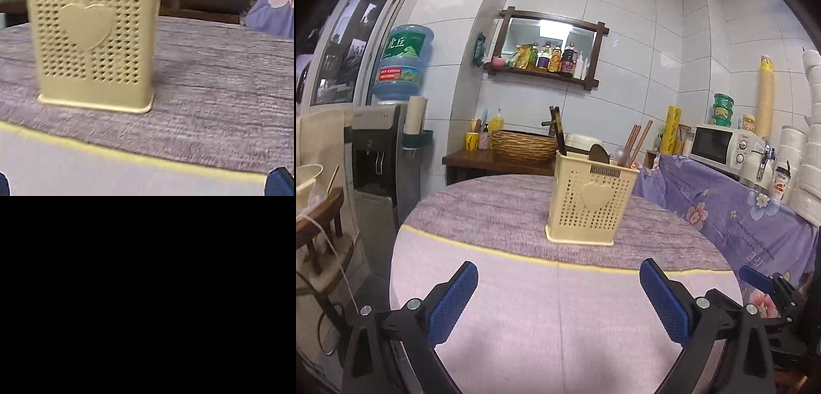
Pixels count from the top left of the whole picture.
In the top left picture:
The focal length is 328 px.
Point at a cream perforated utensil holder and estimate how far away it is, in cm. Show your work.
Pixel: (95, 58)
Opposite edges: (32, 34), (155, 41)
Apparent size = √((155 − 32)² + (41 − 34)²) = 123 px
Actual size ≈ 13.3 cm
Distance from the camera = focal length × actual size / apparent size = 328 × 13.3 / 123 = 35.5 cm
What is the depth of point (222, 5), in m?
0.880
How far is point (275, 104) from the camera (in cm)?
37.9
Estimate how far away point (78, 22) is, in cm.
32.5
